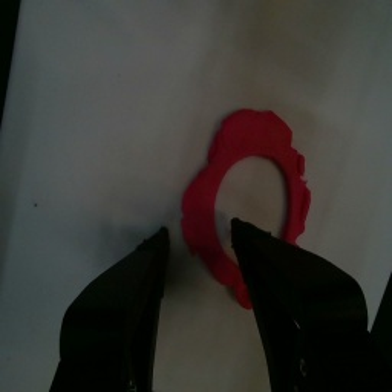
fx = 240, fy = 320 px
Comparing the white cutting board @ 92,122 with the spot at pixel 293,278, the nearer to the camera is the spot at pixel 293,278.
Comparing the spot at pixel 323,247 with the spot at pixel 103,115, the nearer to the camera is the spot at pixel 103,115.
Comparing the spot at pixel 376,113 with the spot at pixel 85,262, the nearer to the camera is the spot at pixel 85,262.
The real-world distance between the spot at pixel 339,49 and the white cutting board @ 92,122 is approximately 15.2 cm.
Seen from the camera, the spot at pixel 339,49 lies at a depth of 14.8 cm.
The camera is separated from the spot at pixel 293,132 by 14.8 cm.
